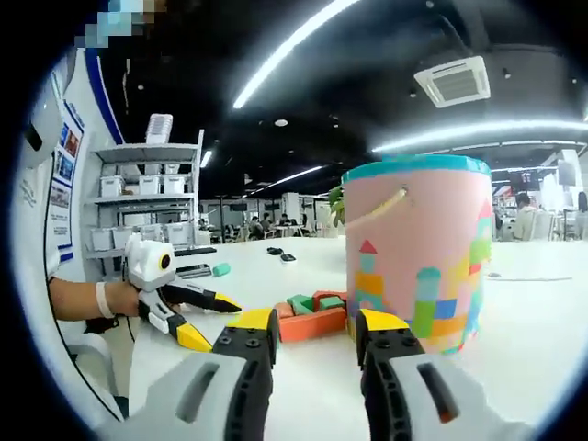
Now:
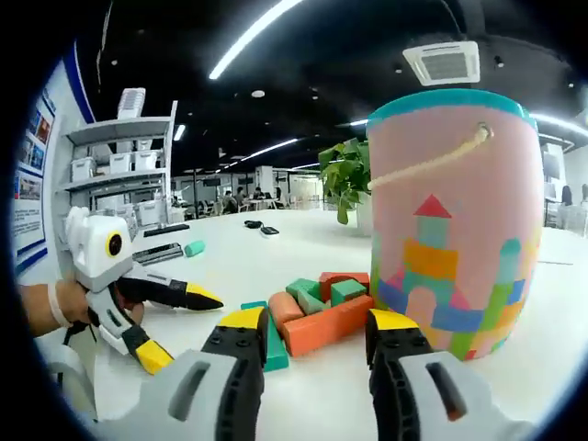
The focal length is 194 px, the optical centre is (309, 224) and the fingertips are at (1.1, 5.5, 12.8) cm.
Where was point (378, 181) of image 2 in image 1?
[347, 226]
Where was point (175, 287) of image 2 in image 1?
[206, 294]
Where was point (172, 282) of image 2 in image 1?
[204, 291]
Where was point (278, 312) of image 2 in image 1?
[278, 314]
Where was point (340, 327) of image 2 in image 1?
[319, 327]
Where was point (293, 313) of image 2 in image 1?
[287, 314]
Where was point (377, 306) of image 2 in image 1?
[348, 314]
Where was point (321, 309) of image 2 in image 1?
[305, 313]
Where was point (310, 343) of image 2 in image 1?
[296, 335]
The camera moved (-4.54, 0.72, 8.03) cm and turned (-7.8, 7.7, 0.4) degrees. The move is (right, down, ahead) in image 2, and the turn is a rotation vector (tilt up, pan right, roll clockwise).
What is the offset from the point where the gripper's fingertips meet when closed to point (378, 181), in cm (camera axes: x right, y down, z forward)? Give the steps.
Match in image 1: (347, 226)
Lens distortion: too large to triangulate
Depth by eye ≈ 15.3 cm
Right of the camera ≈ 5.8 cm
Down from the camera ≈ -3.7 cm
Offset = (right, down, depth) - fingertips = (5.8, -3.7, 15.3) - (1.1, 5.5, 12.8) = (4.7, -9.2, 2.5) cm
Between the fingers? no
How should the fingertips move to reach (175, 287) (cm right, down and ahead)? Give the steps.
Match in image 1: (206, 294)
Lens distortion: too large to triangulate
Depth by eye ≈ 17.5 cm
Right of the camera ≈ -15.6 cm
Down from the camera ≈ 7.2 cm
Offset = (right, down, depth) - fingertips = (-15.6, 7.2, 17.5) - (1.1, 5.5, 12.8) = (-16.7, 1.7, 4.7) cm
Between the fingers? no
